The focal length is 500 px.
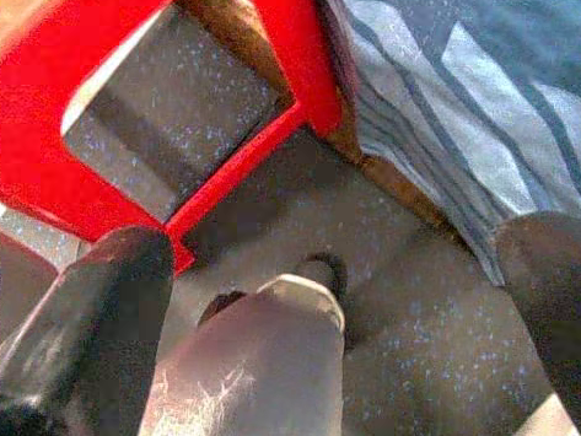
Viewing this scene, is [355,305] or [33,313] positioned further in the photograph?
[355,305]

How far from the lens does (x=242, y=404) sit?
0.12 m

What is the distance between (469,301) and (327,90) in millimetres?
300

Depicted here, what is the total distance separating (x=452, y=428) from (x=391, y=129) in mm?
369

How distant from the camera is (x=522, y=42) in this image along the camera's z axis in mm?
234

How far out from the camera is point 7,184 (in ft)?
1.02

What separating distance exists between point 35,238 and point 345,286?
41.5cm

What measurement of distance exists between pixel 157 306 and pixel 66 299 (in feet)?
0.09

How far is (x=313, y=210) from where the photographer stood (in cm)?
63.2

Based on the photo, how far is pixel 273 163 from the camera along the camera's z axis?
639 mm

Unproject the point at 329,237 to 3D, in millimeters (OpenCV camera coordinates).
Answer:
(49, 25, 628)

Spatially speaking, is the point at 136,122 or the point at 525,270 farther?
the point at 136,122

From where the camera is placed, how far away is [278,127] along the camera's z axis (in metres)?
0.55

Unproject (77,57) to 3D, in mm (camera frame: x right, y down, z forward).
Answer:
(-123, -93, 282)

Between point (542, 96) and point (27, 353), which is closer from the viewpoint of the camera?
point (27, 353)

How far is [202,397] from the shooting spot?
126 mm

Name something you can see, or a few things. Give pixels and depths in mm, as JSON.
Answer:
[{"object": "red stool", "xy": [117, 26], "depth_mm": 286}]

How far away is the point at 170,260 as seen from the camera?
9.9 cm
